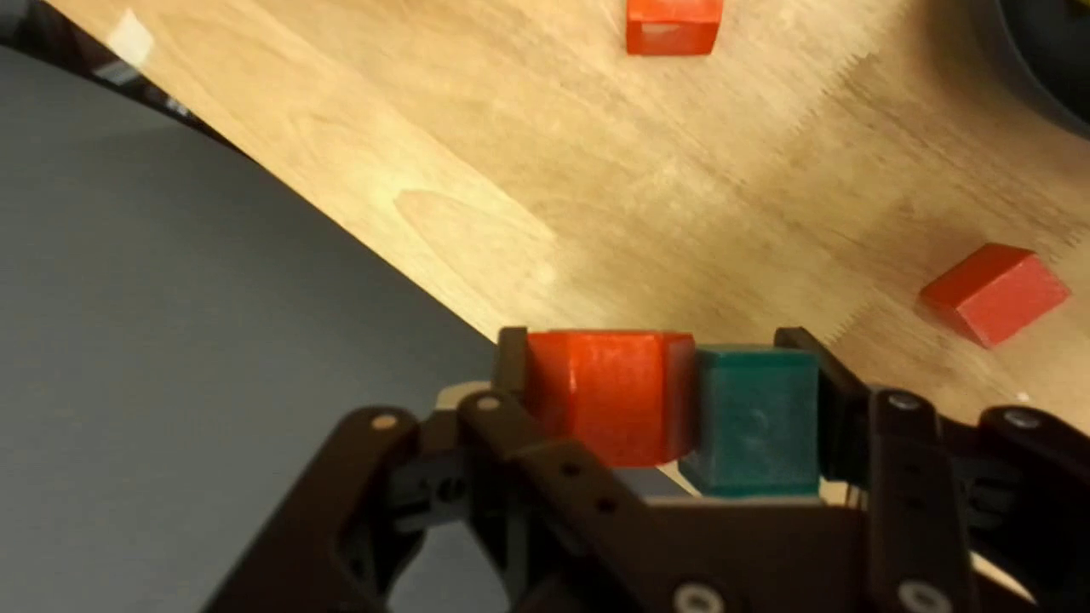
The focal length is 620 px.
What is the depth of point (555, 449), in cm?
9.9
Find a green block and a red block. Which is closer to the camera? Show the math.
Green block: at (751, 458), depth ≈ 14.0 cm
Red block: at (997, 290), depth ≈ 26.2 cm
Depths: 14.0 < 26.2
Closer to the camera: green block
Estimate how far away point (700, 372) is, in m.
0.15
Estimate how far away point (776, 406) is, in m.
0.14
